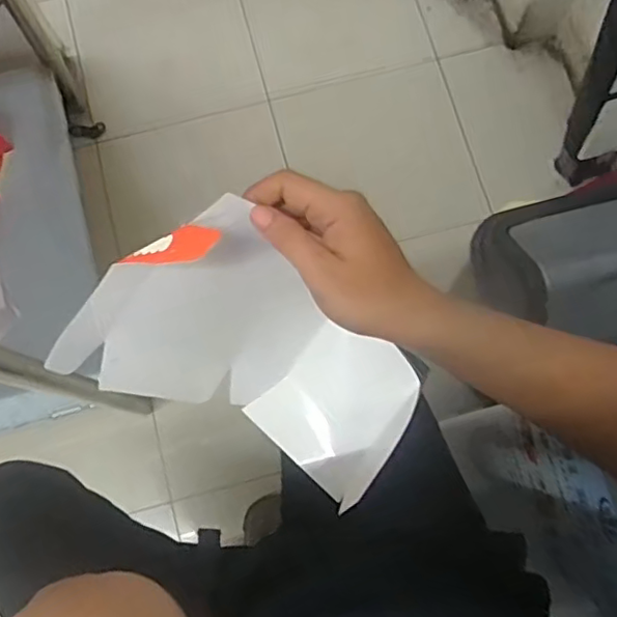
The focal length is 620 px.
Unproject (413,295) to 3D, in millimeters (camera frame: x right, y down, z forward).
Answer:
(62, -8, 374)

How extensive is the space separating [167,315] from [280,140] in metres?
1.062

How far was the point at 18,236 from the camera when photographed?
1189 millimetres

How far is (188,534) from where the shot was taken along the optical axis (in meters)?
1.181

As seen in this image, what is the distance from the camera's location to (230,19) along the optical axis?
1460 millimetres

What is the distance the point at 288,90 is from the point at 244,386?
3.640 feet

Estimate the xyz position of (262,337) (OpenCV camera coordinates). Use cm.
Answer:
(-3.5, 2.2, 47.9)

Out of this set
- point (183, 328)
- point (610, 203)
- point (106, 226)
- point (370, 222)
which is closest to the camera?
point (370, 222)

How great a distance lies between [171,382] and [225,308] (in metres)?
0.080

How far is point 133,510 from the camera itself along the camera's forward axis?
4.031 ft

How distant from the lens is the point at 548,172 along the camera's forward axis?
1370 millimetres

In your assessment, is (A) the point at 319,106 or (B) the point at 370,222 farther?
(A) the point at 319,106

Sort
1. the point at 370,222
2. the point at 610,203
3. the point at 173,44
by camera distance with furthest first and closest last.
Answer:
1. the point at 173,44
2. the point at 610,203
3. the point at 370,222

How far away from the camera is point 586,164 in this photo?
4.390ft

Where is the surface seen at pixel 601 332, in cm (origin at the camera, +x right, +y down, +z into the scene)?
(42.9, 3.5, 91.8)

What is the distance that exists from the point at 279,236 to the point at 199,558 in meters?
0.417

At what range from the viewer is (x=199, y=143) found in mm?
1404

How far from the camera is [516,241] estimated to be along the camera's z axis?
2.955 feet

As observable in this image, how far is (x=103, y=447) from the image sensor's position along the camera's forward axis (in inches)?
48.54

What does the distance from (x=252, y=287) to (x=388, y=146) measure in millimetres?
1129

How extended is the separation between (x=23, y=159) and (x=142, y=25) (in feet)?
1.744

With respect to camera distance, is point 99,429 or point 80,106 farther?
point 80,106

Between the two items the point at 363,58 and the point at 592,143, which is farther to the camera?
the point at 363,58
